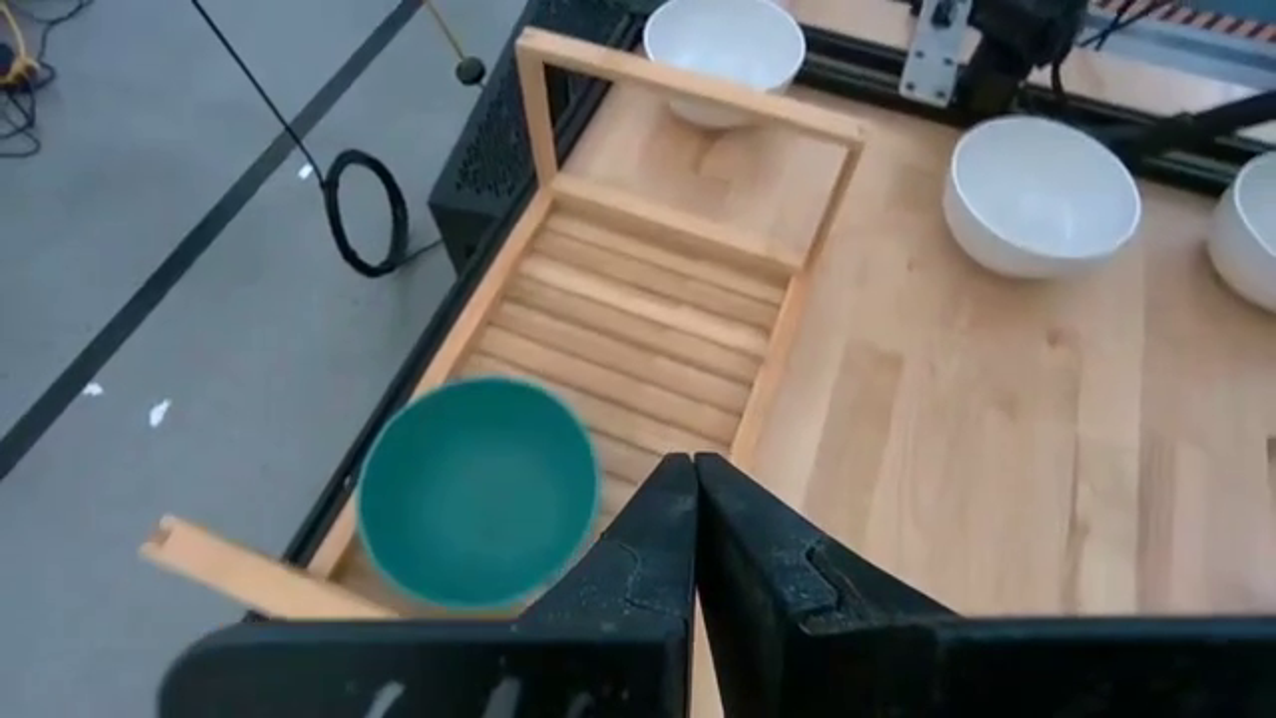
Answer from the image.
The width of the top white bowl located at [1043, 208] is 16 centimetres.
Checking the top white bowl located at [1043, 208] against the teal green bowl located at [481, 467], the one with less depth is the teal green bowl.
